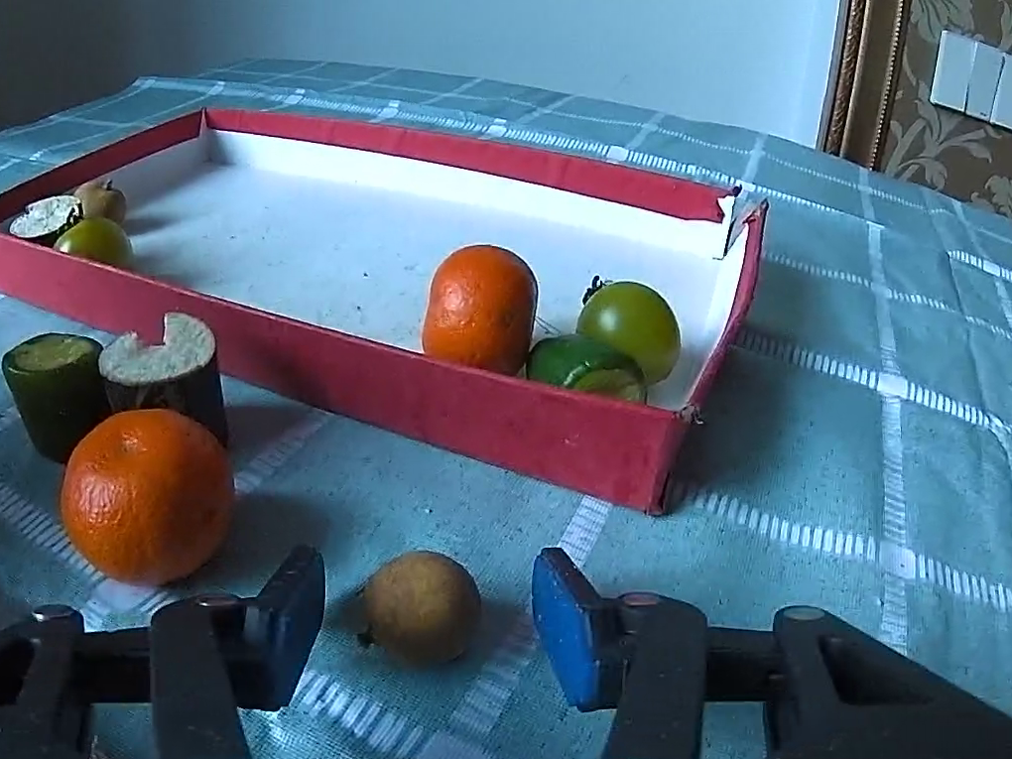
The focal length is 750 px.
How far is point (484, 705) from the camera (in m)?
0.150
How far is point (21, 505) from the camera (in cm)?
19.2
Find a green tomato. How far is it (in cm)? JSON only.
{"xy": [630, 327], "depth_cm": 23.2}
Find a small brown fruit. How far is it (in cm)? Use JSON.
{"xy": [422, 607], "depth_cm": 14.7}
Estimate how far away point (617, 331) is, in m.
0.233
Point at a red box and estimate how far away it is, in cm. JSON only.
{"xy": [437, 392], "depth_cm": 20.7}
